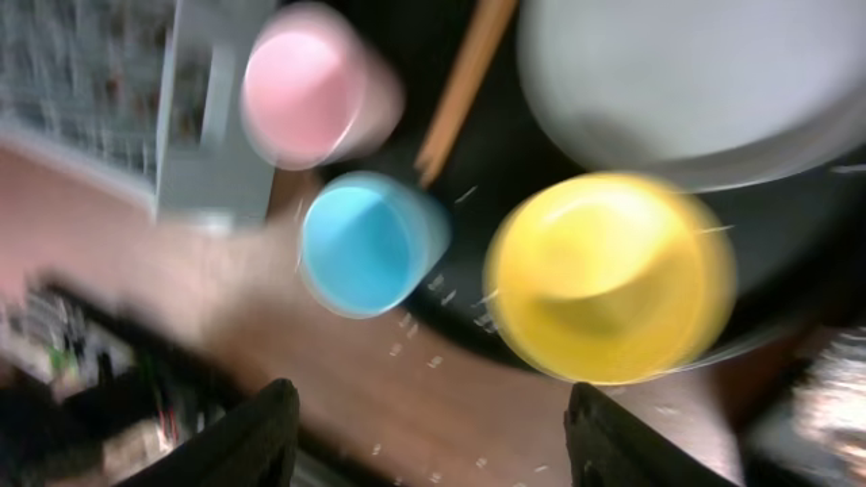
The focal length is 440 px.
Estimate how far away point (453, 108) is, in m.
0.308
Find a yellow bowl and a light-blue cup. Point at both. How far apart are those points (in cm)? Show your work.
Yellow bowl: at (609, 269), depth ~ 29.0 cm
Light-blue cup: at (376, 232), depth ~ 29.9 cm
Gap in the image plane ~ 15.7 cm
Depth gap = 29.9 - 29.0 = 0.9 cm
Total distance = sqrt(gap in the image plane**2 + depth gap**2) = sqrt(15.7**2 + 0.9**2) = 15.7 cm
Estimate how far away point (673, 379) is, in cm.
29.4
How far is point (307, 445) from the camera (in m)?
0.410
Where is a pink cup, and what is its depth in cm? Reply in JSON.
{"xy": [320, 94], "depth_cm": 29.5}
